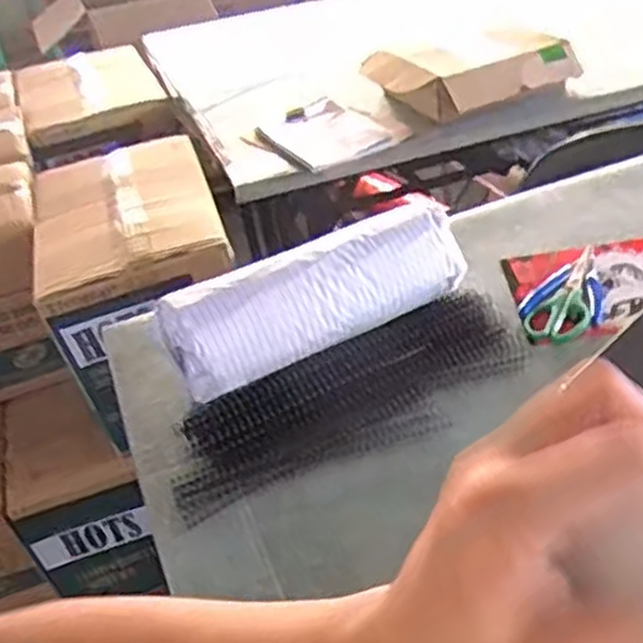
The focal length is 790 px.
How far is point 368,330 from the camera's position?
69.7cm

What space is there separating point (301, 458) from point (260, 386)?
0.241 feet

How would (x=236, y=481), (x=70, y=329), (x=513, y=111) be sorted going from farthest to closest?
(x=513, y=111) > (x=70, y=329) > (x=236, y=481)

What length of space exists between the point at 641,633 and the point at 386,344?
0.51m

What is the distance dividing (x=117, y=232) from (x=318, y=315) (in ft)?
2.51

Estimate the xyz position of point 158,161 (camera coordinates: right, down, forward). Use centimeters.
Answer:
(-28.8, -28.3, 155.2)

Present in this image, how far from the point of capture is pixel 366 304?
2.227 feet

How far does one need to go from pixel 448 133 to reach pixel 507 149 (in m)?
0.15

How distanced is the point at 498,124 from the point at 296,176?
1.265ft

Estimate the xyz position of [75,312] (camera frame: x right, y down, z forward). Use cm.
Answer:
(-35.1, -0.8, 122.4)

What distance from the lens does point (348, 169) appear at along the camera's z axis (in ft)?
4.67

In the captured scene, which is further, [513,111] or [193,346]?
[513,111]

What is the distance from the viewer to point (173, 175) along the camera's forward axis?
1489 millimetres

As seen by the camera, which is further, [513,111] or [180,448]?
[513,111]

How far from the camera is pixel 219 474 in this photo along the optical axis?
2.029 feet

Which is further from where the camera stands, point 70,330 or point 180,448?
point 70,330

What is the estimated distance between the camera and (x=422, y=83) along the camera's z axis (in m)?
1.45

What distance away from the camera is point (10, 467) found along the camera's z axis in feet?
4.57

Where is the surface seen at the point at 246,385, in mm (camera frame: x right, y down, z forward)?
(-60, 54, 665)

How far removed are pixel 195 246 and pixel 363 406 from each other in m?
0.66

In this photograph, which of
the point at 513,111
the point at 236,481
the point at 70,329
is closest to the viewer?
the point at 236,481

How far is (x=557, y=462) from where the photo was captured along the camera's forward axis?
0.19 metres

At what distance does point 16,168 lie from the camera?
1.71 meters
